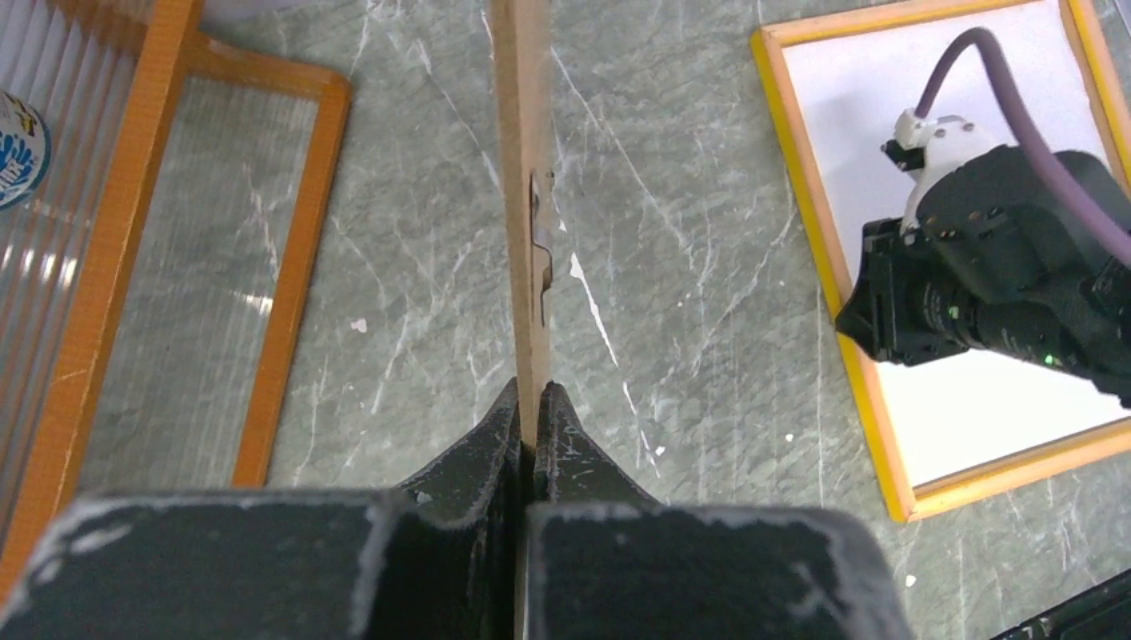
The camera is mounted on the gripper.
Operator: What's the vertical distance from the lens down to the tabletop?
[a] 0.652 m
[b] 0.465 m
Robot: b
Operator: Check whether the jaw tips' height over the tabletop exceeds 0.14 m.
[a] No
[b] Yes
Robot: b
